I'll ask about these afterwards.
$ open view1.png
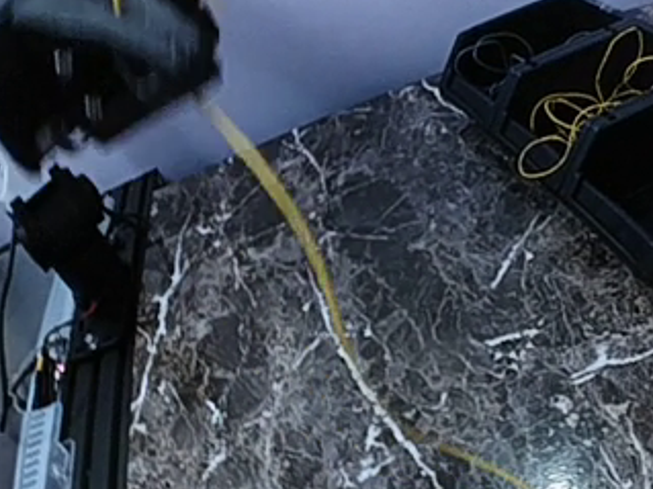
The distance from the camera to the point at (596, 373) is 43.1 centimetres.
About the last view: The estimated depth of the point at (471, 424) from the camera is 44.2 centimetres.
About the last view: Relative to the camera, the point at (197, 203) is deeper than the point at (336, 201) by 10.5 centimetres.
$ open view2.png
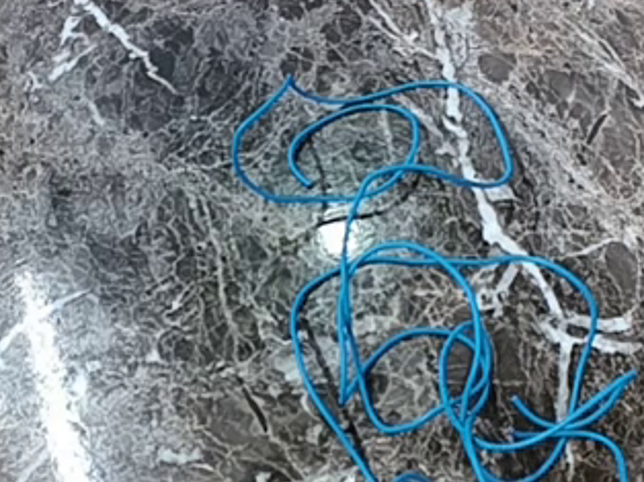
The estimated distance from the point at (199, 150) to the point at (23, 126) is 9.6 centimetres.
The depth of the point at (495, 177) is 25.4 centimetres.
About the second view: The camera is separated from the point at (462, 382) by 22.2 centimetres.
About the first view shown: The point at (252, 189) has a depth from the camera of 76.4 centimetres.
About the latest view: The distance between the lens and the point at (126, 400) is 23.9 centimetres.
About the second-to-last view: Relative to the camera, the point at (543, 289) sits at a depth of 50.3 centimetres.
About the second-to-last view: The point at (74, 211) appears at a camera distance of 63.9 centimetres.
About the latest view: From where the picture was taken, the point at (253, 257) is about 25.6 centimetres away.
